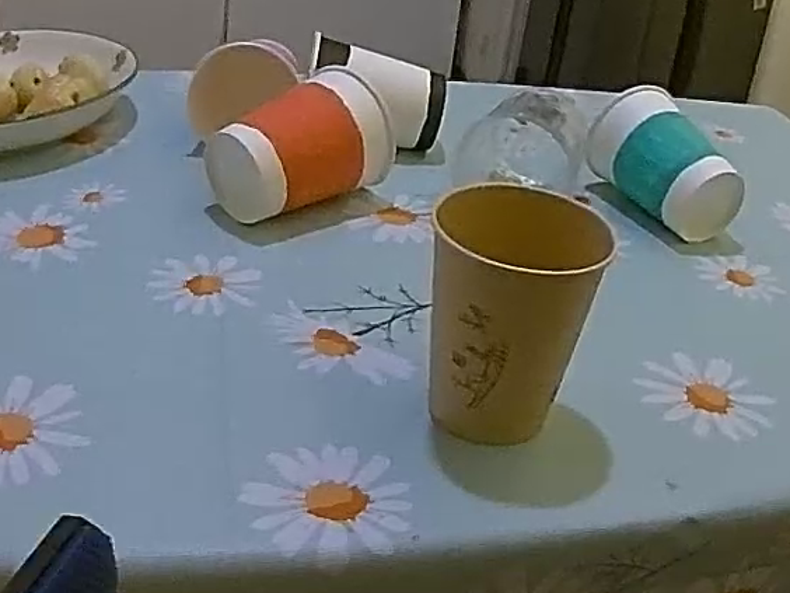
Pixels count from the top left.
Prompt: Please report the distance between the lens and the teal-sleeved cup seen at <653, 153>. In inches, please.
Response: Approximately 20.9 in.

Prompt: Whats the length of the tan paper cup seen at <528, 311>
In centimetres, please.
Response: Approximately 10.4 cm.

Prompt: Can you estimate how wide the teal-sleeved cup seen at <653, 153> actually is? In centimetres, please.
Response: Approximately 6.4 cm.

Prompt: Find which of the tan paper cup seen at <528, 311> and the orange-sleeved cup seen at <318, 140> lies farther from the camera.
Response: The orange-sleeved cup.

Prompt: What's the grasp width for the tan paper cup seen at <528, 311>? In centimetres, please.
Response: Approximately 5.7 cm.

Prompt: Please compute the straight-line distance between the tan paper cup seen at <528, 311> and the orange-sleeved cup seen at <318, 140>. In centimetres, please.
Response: Approximately 20.8 cm.

